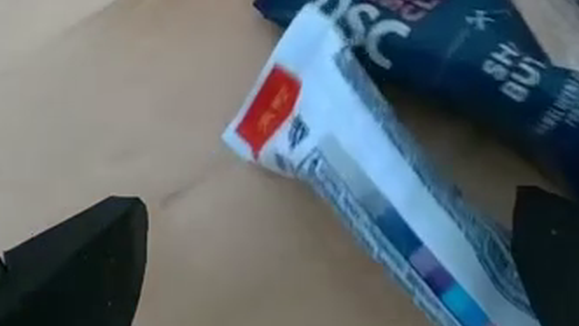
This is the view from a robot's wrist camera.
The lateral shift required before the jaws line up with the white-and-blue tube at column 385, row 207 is 9 millimetres right.
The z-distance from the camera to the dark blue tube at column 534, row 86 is 93 millimetres.
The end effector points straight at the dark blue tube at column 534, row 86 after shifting 33 millimetres right and 27 millimetres up.
